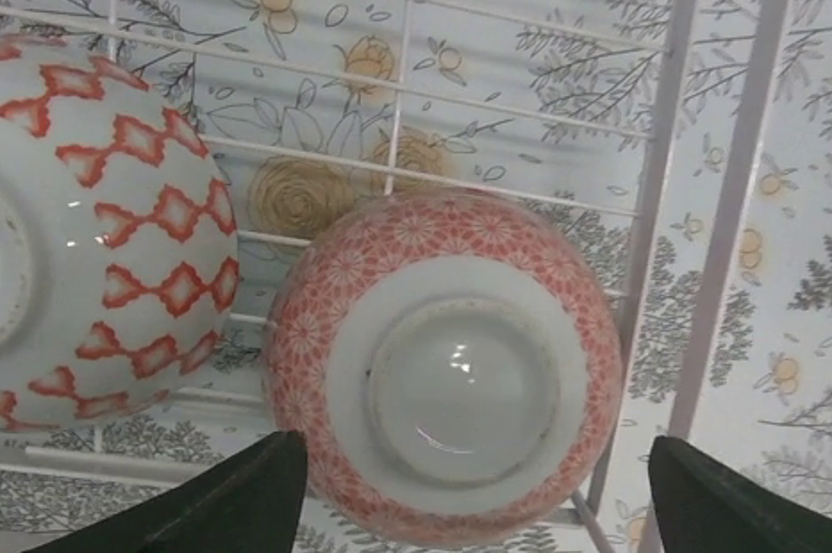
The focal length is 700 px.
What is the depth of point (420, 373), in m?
0.173
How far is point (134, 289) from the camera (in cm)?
17.9
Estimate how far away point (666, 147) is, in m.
0.247
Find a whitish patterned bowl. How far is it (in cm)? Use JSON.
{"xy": [81, 245], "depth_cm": 16.9}
